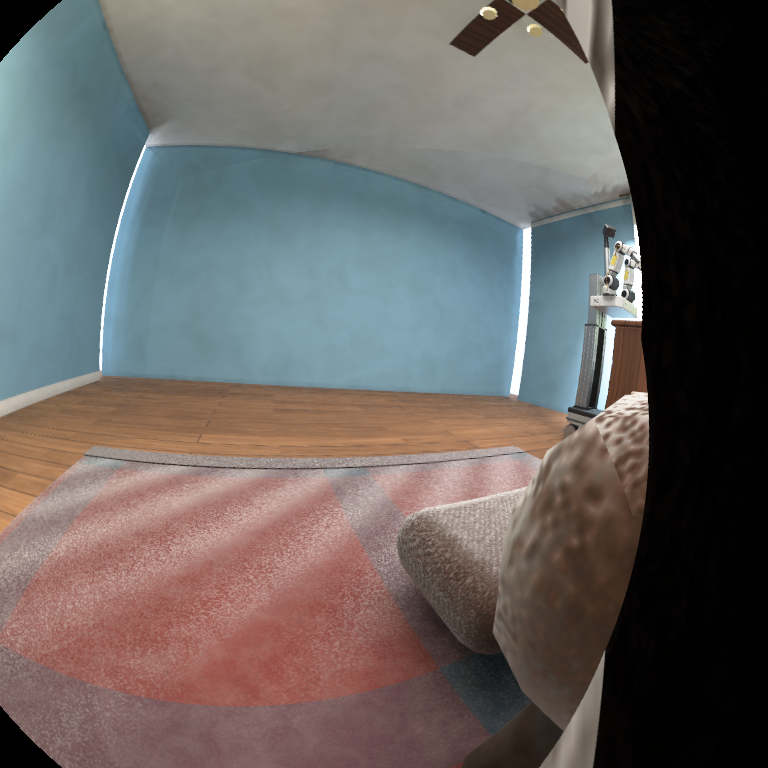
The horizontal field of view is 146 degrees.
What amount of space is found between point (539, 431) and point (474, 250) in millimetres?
2678

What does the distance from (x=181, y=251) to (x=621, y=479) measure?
3490mm

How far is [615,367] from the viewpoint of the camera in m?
1.320

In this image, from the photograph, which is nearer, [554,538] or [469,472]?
[554,538]

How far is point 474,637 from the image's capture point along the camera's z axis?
0.283 m

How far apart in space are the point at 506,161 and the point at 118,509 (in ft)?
12.634

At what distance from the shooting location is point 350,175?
9.652ft

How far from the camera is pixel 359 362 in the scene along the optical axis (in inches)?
132.61

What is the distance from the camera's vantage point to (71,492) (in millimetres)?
516

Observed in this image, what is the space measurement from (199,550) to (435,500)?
74.1 cm

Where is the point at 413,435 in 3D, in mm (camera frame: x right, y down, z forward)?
(180, 314, 1820)

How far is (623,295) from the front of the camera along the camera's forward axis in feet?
5.890

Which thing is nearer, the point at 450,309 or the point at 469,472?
the point at 469,472

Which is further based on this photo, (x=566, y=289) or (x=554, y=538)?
(x=566, y=289)

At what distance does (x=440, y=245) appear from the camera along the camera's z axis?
3.520 metres

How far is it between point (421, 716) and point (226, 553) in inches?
20.74

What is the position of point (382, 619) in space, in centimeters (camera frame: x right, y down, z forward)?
(-0.3, 44.1, 44.7)

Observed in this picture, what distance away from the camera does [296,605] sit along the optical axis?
0.452 m

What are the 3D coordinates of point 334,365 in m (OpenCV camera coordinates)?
(-0.541, -0.202, 3.265)

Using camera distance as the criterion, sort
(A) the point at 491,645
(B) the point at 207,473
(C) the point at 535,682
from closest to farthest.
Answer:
(C) the point at 535,682
(A) the point at 491,645
(B) the point at 207,473

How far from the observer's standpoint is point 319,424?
5.987 ft

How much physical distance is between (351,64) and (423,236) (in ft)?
7.461

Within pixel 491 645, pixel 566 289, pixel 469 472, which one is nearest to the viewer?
pixel 491 645
